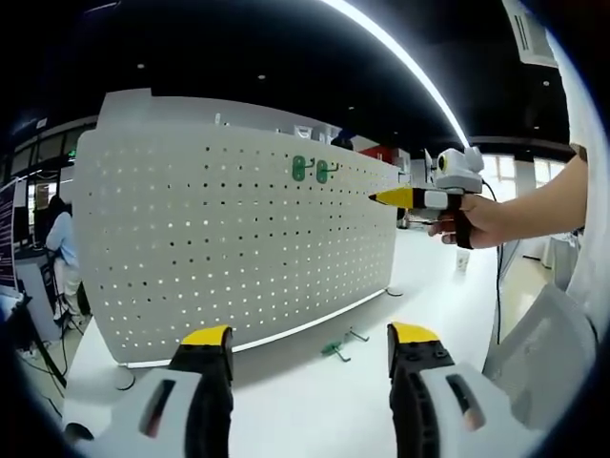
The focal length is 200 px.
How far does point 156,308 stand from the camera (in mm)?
217

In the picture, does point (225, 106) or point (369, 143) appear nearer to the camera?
point (225, 106)

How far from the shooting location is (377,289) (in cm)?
54.8

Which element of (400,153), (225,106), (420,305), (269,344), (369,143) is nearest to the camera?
(269,344)

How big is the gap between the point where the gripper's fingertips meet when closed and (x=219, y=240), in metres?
0.196

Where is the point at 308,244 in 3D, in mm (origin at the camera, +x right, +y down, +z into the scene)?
(0, 20, 368)

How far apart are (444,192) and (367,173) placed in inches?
9.72

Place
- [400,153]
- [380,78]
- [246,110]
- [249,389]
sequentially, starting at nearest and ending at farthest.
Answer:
[249,389] < [380,78] < [246,110] < [400,153]

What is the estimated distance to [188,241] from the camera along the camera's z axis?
244 millimetres

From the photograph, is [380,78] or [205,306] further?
[380,78]

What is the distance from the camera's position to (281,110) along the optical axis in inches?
111.12

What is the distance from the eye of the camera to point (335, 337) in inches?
14.31

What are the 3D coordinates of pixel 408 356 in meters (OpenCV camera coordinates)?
(0.044, 0.053, 0.068)

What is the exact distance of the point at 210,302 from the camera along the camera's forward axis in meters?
0.270

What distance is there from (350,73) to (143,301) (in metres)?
2.982

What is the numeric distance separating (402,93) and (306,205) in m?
3.280

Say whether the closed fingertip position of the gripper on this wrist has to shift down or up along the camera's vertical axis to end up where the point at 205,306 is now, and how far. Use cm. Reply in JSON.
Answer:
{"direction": "down", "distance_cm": 6.1}

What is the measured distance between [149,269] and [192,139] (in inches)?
7.37

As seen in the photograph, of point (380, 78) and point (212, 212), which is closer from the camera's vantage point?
point (212, 212)

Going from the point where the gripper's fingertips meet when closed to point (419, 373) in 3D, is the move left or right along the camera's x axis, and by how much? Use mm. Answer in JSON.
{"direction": "right", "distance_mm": 45}

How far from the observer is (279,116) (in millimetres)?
2831

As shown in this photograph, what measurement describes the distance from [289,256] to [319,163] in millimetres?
176

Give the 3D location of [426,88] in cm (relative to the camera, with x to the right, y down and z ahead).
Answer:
(151.0, -185.8, 173.5)

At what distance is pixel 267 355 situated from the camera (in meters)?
0.303

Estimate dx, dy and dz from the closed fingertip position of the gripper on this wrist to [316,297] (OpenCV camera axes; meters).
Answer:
(0.020, 0.080, 0.278)

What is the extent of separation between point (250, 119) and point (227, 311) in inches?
118.32

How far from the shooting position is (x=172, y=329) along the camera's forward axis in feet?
0.763
